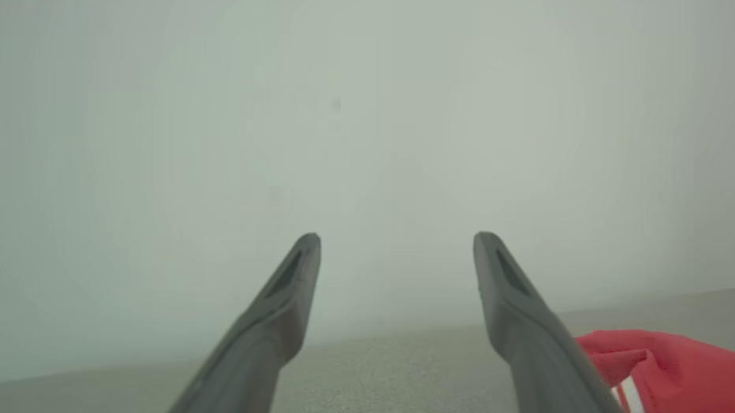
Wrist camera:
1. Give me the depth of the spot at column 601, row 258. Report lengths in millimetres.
About 605 mm.
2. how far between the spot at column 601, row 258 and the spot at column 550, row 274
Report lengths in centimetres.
About 9.6 cm.
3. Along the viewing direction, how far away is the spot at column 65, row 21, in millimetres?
About 443 mm.
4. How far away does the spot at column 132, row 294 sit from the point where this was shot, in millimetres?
About 516 mm.
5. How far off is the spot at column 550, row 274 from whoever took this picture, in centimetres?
About 59.8 cm.
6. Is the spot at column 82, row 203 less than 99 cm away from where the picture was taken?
Yep.
